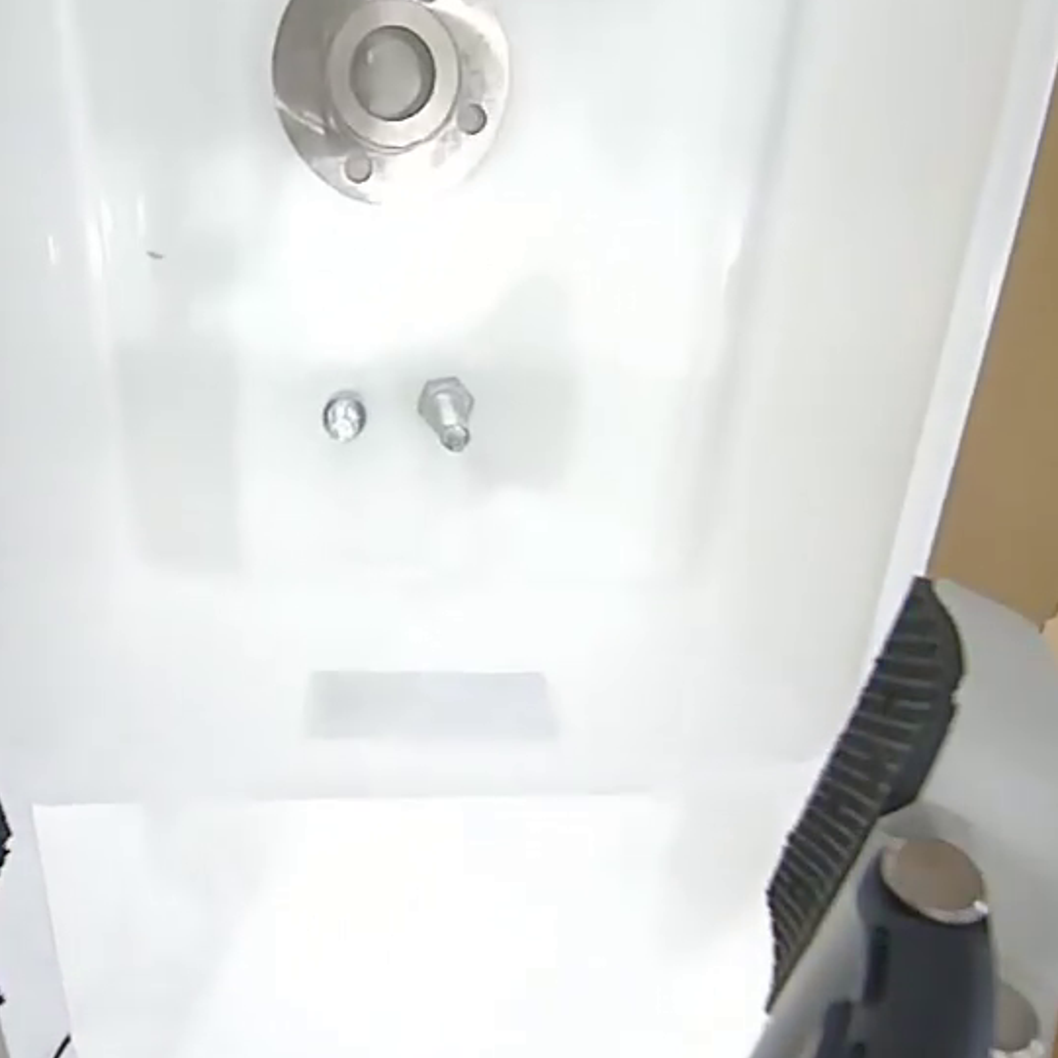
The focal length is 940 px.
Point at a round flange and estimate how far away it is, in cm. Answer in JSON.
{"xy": [386, 63], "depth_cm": 20.6}
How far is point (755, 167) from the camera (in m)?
0.238
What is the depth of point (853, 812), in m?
0.097
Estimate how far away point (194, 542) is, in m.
0.275
